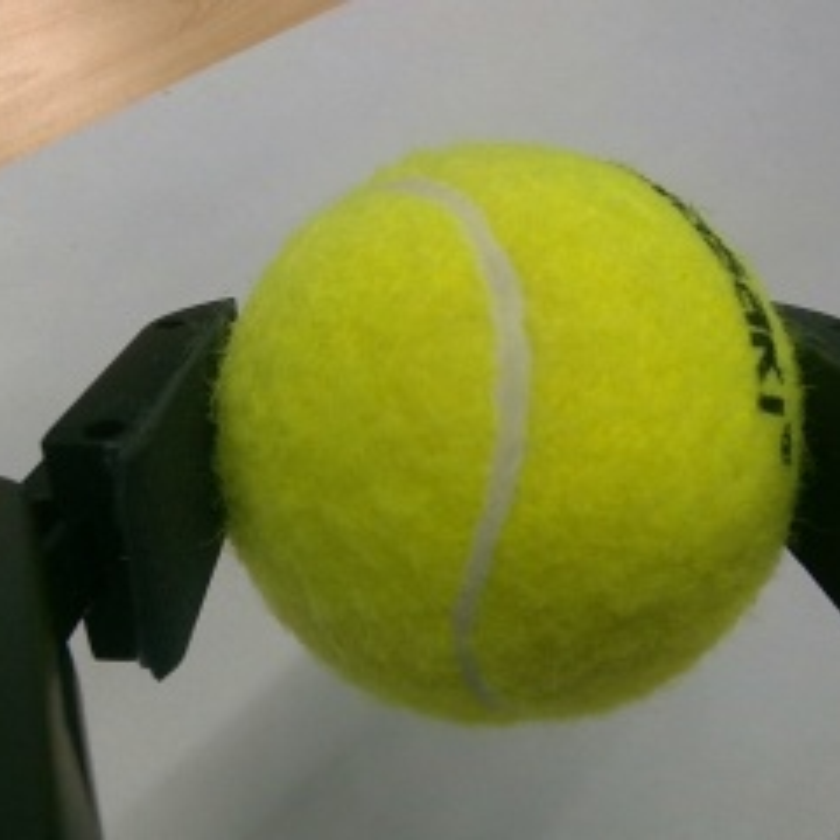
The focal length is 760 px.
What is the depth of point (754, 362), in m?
0.083
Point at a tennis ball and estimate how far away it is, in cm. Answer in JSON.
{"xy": [509, 390], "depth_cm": 7.5}
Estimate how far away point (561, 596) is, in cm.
7.8
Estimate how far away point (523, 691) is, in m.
0.084
